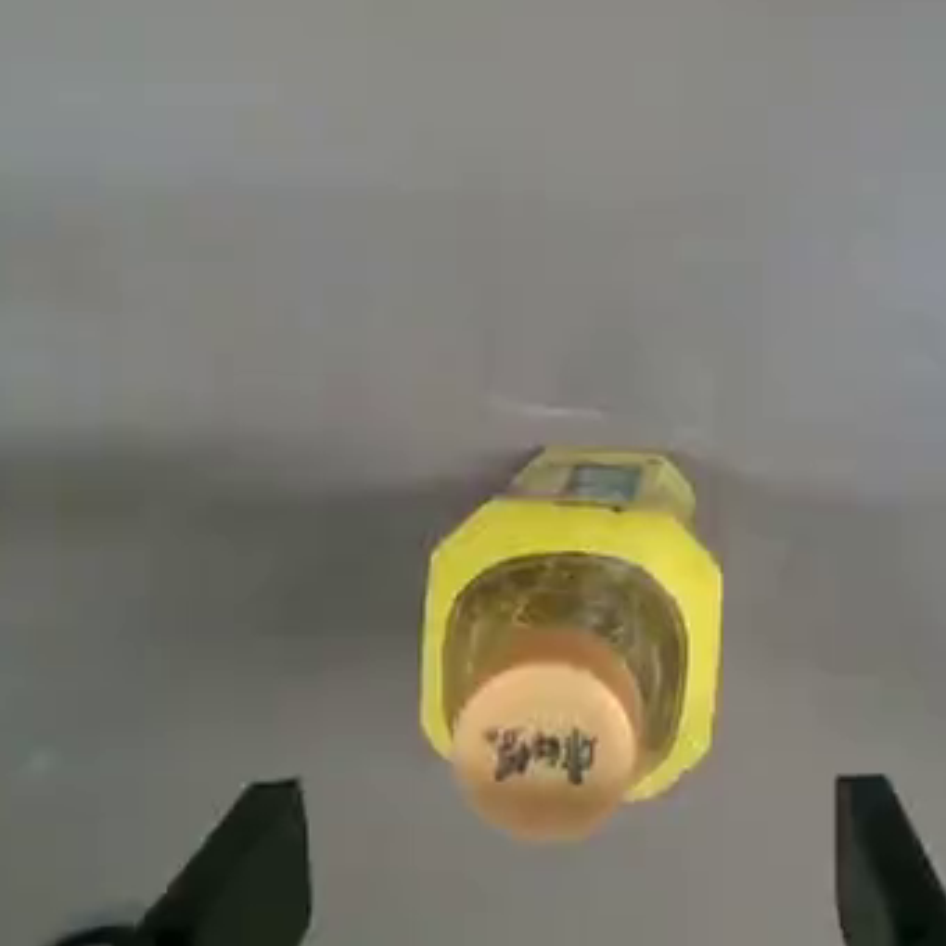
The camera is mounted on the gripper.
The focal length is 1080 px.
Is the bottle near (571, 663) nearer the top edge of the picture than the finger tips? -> Yes.
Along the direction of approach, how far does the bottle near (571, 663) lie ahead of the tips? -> 1.1 centimetres from the fingertips.
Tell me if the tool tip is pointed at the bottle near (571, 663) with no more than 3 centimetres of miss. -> Yes.
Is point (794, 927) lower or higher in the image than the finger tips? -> In the image, point (794, 927) appears lower than the finger tips.
